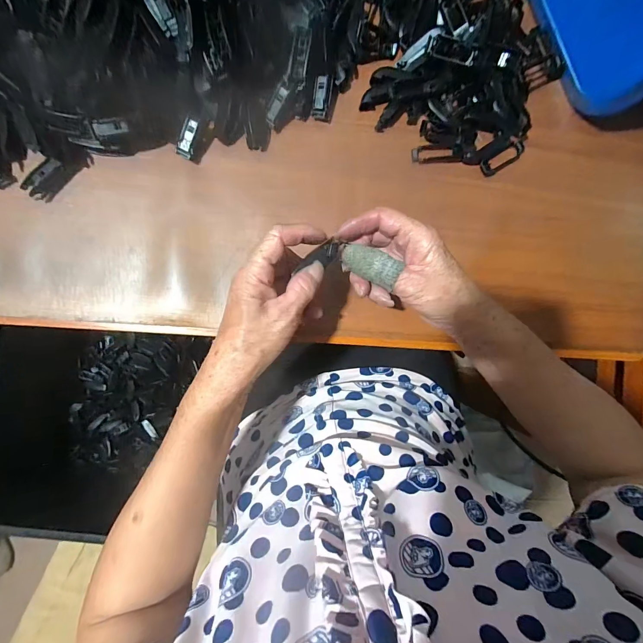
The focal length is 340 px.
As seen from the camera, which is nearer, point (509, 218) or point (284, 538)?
point (284, 538)

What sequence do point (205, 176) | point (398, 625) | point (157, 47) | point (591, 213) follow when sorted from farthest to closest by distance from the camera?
point (591, 213), point (205, 176), point (157, 47), point (398, 625)

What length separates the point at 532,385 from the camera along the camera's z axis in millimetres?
289

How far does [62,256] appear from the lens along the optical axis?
1.078 feet

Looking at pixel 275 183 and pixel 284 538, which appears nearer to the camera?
pixel 284 538

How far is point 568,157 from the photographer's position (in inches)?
15.34

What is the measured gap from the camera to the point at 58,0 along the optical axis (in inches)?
10.77

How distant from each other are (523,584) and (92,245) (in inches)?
17.69

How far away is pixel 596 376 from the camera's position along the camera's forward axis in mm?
493

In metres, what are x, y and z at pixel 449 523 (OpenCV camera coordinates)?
(0.099, 0.156, 0.260)

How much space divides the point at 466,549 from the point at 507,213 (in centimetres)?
31.6

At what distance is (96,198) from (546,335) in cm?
51.0

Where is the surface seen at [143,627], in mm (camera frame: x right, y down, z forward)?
(-137, 236, 259)

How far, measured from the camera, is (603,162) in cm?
38.5

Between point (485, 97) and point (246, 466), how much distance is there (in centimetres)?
49.5

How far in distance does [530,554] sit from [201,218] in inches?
15.66

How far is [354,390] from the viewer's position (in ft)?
1.387

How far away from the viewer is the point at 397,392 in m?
0.425

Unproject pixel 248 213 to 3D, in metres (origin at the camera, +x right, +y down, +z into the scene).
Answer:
(-0.076, -0.112, 0.348)

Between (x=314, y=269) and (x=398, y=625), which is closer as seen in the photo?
(x=398, y=625)

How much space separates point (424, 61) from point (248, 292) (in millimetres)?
305

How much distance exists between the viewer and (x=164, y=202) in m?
0.342

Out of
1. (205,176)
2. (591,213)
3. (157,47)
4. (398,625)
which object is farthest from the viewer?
(591,213)
